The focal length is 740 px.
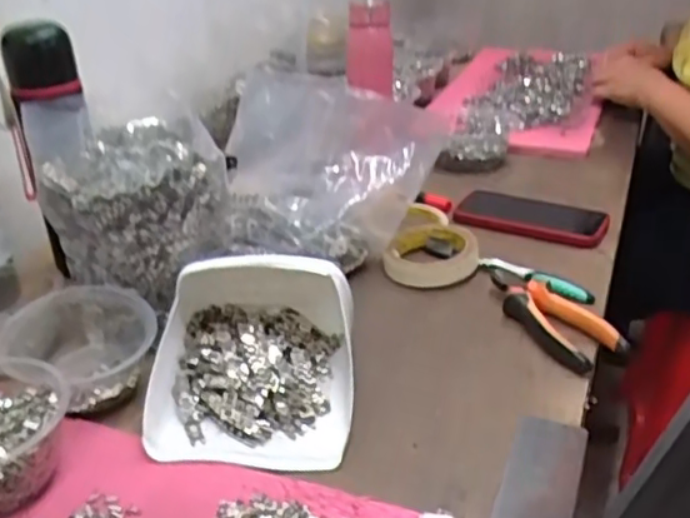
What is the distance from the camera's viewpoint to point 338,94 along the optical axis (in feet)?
2.454

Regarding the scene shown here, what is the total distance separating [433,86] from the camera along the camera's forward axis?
1.330 meters

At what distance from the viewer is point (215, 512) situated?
474 mm

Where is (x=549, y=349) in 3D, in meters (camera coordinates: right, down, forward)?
(0.173, 0.077, 0.627)

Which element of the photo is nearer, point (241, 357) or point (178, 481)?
point (178, 481)

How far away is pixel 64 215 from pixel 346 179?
274 mm

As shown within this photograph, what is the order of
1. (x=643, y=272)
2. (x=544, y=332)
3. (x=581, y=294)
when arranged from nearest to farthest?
(x=544, y=332) < (x=581, y=294) < (x=643, y=272)

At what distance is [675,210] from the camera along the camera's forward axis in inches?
47.00

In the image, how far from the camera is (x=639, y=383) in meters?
1.494

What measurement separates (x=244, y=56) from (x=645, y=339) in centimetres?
95.2

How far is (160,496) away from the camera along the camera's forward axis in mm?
492

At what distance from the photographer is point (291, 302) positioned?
64.8 cm

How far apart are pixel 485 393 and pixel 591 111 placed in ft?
2.701

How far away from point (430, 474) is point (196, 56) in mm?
775

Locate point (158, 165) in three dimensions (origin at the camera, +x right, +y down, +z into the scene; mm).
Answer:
(-153, -76, 605)

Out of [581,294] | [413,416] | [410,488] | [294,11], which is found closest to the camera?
[410,488]

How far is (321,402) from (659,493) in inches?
21.99

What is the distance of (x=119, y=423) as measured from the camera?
1.901ft

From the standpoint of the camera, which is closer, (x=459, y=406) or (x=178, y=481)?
(x=178, y=481)

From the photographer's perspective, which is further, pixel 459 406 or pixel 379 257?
pixel 379 257

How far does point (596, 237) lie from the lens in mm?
794

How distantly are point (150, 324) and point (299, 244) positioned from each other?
0.561ft

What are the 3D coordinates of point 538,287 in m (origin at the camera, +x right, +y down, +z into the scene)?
(0.179, 0.026, 0.685)
